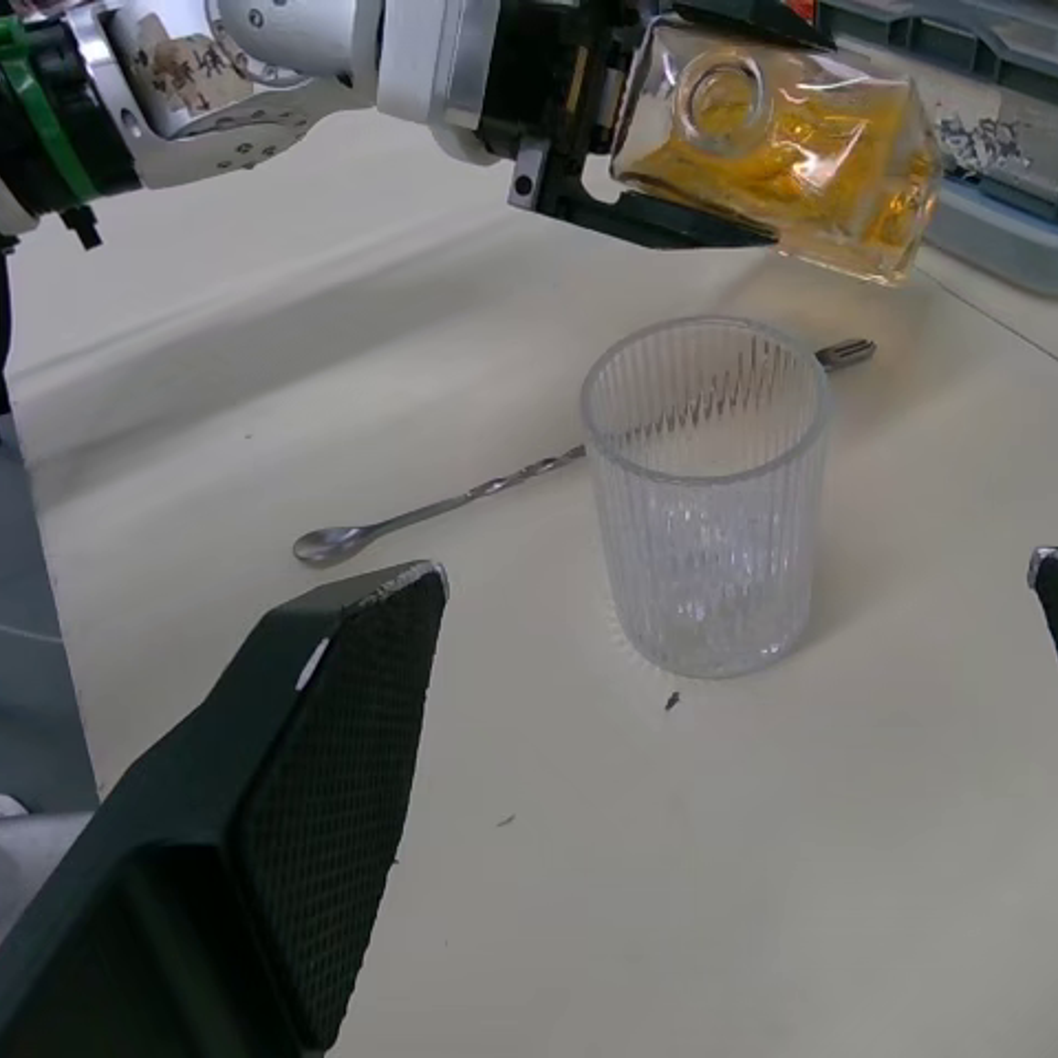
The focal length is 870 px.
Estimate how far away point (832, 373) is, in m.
0.37
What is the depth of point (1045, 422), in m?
0.34
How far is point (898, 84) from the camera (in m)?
0.23
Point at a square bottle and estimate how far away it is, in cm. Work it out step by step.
Pixel: (781, 144)
Edges: (642, 92), (934, 198)
Apparent size = sqrt((934 - 642)**2 + (198 - 92)**2) = 311 px
True size ~ 8.9 cm
Distance from the camera = focal length * true size / apparent size = 870 * 8.9 / 311 = 24.9 cm
